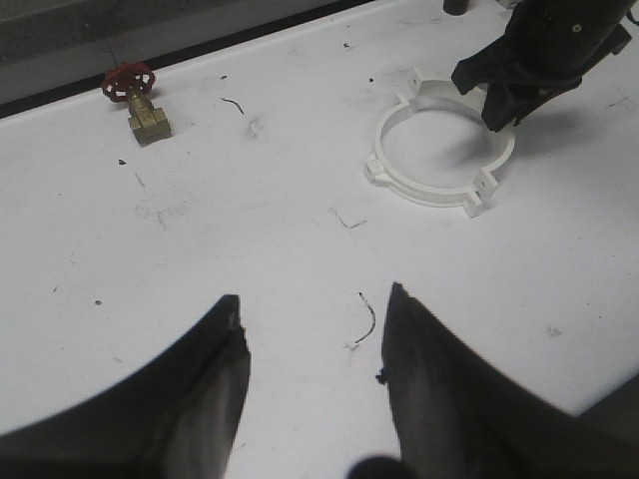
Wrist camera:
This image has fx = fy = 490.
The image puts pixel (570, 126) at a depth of 49.7 centimetres.
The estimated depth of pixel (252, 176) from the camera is 45.5 centimetres.
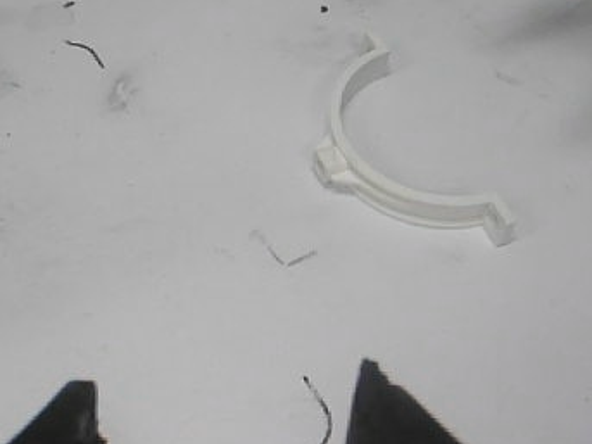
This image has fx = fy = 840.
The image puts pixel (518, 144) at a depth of 48.4 centimetres.
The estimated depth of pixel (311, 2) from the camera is 54.5 centimetres.
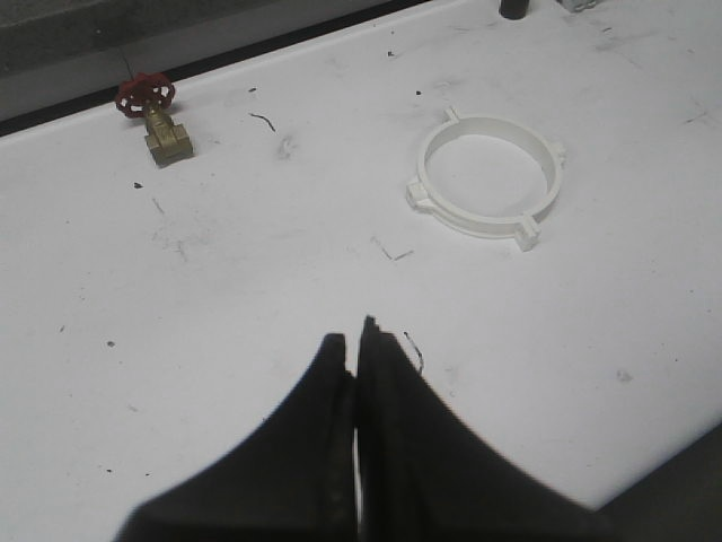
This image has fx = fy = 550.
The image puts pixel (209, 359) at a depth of 37.8 centimetres.
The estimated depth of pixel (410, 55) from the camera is 57.0 centimetres.
